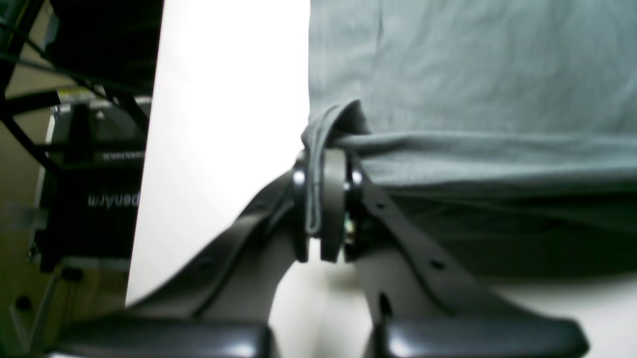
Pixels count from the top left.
(1) Quick check: how far is the surface at (171, 205) from the surface at (583, 50)?
A: 36.8 centimetres
B: 66.7 centimetres
Solution: A: 36.8 centimetres
(2) Which is farther from the spot the photo was taken from, the surface at (592, 222) or the surface at (583, 50)?
A: the surface at (583, 50)
B: the surface at (592, 222)
Solution: A: the surface at (583, 50)
(3) depth from camera for the surface at (254, 35)
A: 19.0 centimetres
B: 27.5 centimetres
C: 57.4 centimetres
D: 39.7 centimetres
Solution: B: 27.5 centimetres
(4) The surface at (332, 34) — depth?
A: 25.0 centimetres
B: 44.1 centimetres
Solution: A: 25.0 centimetres
(5) Distance of the surface at (139, 290) from the lens?
A: 13.8 centimetres
B: 25.6 centimetres
Solution: B: 25.6 centimetres
